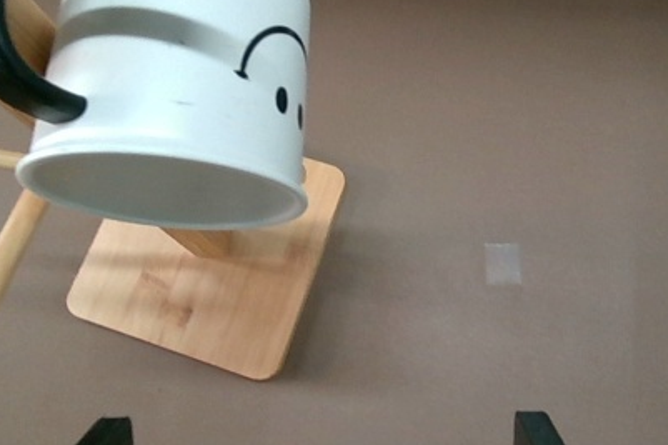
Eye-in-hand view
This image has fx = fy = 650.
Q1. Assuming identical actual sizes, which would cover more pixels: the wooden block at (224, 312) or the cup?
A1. The cup.

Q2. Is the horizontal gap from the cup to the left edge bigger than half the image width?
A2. No.

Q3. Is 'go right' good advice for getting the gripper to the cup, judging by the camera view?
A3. No.

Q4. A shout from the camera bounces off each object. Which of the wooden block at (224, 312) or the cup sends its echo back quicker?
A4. The cup.

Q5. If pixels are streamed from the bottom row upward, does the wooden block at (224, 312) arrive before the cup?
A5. Yes.

